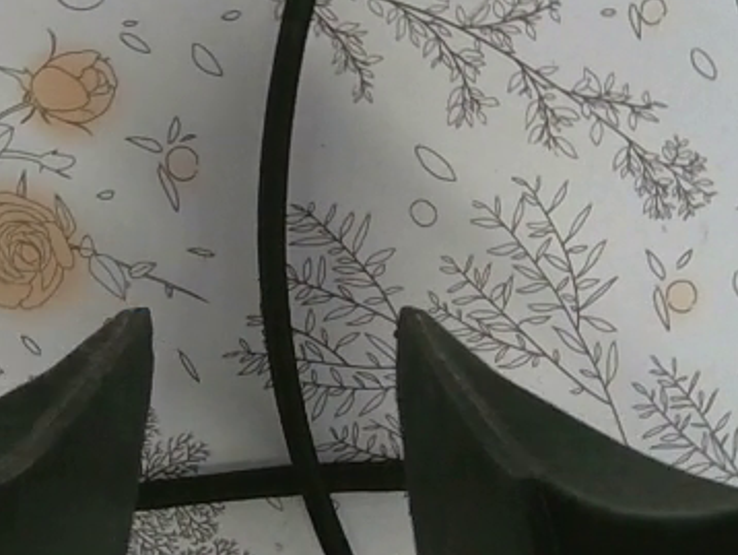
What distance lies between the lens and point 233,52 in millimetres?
174

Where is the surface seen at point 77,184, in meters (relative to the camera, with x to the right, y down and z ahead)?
(-0.066, -0.021, 0.176)

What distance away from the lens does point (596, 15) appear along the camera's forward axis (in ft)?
0.593

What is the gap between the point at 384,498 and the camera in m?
0.195

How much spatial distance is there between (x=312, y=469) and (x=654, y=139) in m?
0.107

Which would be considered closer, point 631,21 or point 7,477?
point 7,477

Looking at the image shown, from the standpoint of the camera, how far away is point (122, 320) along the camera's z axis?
132 mm

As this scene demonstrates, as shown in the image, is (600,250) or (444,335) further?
(600,250)

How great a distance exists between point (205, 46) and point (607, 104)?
0.090m

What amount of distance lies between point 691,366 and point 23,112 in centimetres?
16.3

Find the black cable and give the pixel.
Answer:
(281, 215)

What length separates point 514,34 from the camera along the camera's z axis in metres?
0.180

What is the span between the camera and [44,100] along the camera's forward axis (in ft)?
0.565

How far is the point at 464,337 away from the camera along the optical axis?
0.624 ft

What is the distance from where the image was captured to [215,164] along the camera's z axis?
17.8cm

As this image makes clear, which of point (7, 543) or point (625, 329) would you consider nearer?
point (7, 543)

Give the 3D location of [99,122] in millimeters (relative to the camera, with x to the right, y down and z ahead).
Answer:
(-60, -35, 174)
